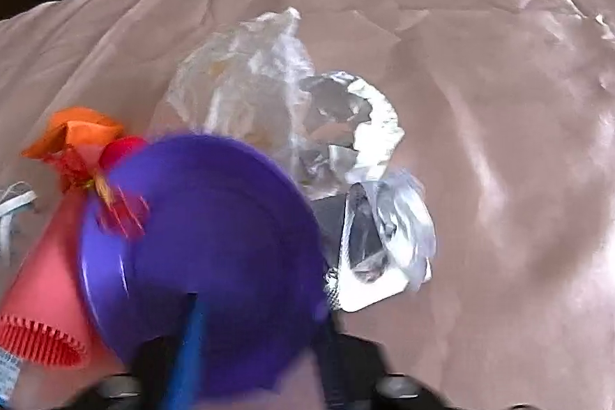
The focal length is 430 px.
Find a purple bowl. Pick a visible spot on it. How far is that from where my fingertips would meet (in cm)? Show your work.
Where the fingertips would meet: at (257, 321), depth ≈ 12.9 cm
Purple bowl: at (233, 236), depth ≈ 12.5 cm
Forward = object depth - fingertip depth = 12.5 - 12.9 = -0.4 cm
Right of the fingertips ≈ -0.7 cm
Down from the fingertips ≈ -2.7 cm
Distance = √(forward² + right² + down²) = √((-0.4)² + (-0.7)² + (-2.7)²) = 2.8 cm
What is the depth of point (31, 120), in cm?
25.5
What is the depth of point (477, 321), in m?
0.115
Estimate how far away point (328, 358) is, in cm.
9.1
